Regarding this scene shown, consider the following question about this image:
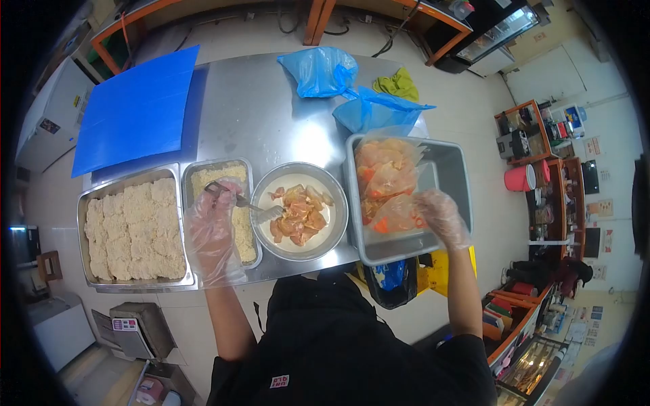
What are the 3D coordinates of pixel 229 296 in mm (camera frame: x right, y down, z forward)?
(-164, 148, 286)

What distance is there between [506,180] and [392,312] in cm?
268.4

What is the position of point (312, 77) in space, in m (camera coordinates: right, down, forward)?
(-0.059, -0.404, 0.565)

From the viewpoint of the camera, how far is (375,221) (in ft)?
1.692

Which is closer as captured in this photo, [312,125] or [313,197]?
[313,197]

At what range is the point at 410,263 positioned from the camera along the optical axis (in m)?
1.120

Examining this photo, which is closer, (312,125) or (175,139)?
(175,139)

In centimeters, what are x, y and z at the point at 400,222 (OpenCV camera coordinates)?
(18.1, 4.4, 52.0)

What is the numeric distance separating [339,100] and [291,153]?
0.267 metres

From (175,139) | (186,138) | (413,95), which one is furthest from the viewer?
(413,95)

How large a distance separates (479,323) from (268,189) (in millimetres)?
633

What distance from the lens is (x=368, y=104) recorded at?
19.52 inches

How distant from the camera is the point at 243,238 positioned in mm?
543

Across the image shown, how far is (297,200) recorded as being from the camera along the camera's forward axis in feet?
1.812

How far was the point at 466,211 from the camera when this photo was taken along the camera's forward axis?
2.098 ft

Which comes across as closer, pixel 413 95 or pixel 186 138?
pixel 186 138

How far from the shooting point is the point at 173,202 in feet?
1.501

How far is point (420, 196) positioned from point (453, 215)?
0.087 meters

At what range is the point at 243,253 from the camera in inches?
21.23

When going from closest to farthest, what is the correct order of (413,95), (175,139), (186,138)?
1. (175,139)
2. (186,138)
3. (413,95)

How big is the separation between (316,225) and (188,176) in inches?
15.85

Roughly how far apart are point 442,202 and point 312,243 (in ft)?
1.126

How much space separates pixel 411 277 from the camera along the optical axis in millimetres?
1101
